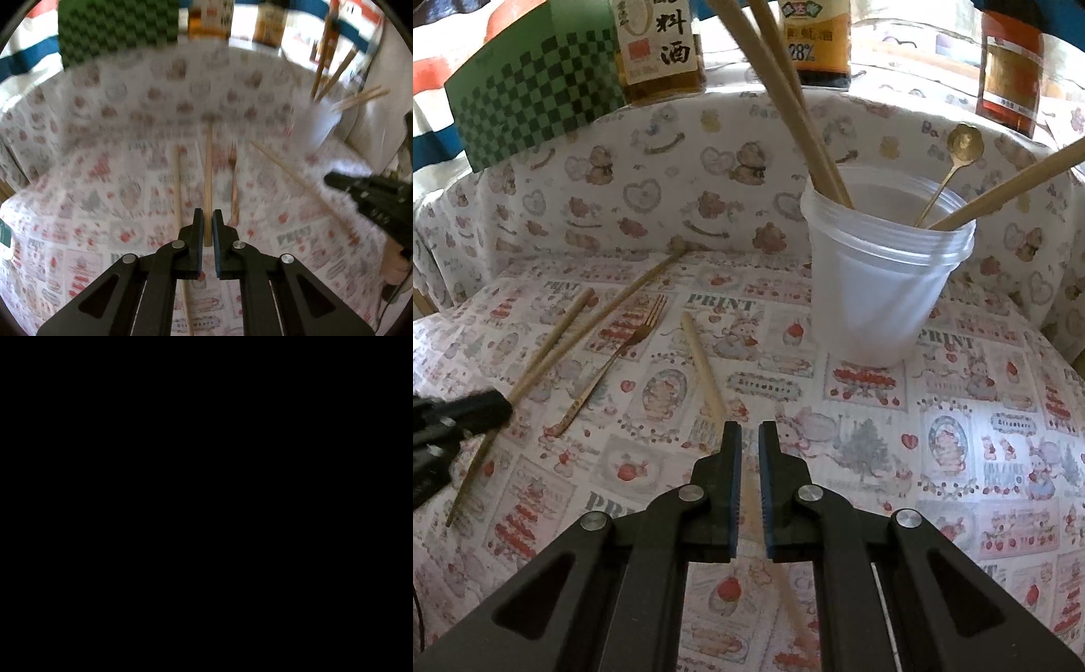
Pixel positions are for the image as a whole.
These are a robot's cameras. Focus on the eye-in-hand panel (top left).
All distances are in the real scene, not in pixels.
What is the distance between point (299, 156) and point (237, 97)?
0.15 metres

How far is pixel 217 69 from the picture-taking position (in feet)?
0.69

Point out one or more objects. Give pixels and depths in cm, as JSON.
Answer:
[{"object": "printed tablecloth", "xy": [103, 220], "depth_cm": 14.7}]

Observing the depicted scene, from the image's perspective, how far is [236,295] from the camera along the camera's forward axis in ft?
0.36

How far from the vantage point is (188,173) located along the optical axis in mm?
201

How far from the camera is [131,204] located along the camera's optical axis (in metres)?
0.17

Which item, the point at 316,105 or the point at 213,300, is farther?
the point at 316,105

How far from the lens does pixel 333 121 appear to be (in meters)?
0.18

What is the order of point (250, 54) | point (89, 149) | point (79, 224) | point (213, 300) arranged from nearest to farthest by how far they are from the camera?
point (213, 300), point (79, 224), point (250, 54), point (89, 149)

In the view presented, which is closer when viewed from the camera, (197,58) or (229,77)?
(197,58)

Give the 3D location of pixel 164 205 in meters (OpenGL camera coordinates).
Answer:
(-0.045, -0.036, -0.169)

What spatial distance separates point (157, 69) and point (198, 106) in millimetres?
97

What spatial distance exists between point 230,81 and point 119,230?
26.6 centimetres

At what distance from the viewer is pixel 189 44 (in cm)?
17.1

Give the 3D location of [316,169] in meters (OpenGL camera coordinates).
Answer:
(0.190, 0.005, -0.226)

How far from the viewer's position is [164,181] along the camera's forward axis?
191mm

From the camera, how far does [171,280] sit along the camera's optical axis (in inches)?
2.04

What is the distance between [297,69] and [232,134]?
0.19 metres
